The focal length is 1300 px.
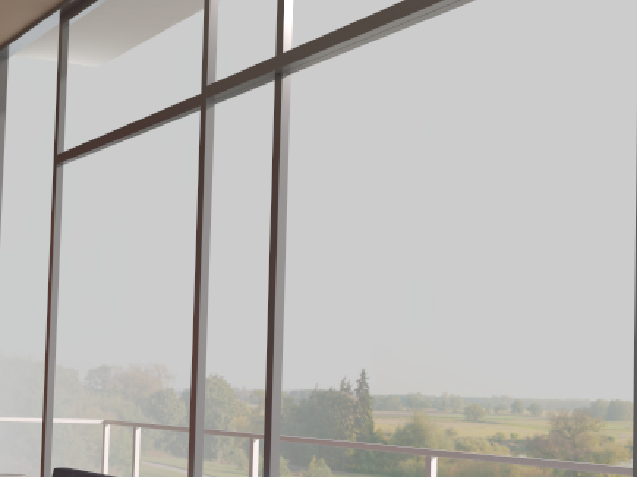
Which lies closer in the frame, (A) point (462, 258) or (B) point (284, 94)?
(B) point (284, 94)

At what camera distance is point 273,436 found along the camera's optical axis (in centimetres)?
438

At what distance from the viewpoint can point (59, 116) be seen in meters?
6.42

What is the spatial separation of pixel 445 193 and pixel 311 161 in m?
2.52

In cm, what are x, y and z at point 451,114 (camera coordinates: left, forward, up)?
(-237, 2405, 222)

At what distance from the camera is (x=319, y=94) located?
24.4 metres

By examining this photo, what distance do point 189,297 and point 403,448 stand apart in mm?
19483

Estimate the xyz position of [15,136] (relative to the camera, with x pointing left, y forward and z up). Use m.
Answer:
(5.93, 25.12, 2.01)

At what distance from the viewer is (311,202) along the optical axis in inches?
952

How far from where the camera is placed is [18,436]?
24370 mm

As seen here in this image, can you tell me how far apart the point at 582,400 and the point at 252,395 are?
580 centimetres

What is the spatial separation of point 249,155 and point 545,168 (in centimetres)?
533

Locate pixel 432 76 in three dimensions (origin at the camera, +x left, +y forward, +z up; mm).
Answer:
(-2036, 24177, 2922)

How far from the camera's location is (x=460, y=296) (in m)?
23.6

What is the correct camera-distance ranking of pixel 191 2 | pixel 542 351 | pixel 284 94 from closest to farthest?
pixel 284 94 → pixel 191 2 → pixel 542 351

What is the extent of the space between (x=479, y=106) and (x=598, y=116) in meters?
2.04

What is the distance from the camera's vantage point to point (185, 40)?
24897 millimetres

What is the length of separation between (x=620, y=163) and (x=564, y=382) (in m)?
3.96

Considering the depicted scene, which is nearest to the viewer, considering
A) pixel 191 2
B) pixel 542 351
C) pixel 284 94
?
pixel 284 94

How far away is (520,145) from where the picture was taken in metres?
23.8

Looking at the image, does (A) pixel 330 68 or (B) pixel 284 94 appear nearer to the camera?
(B) pixel 284 94

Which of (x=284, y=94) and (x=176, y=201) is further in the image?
(x=176, y=201)

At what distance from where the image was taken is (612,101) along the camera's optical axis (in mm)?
23700
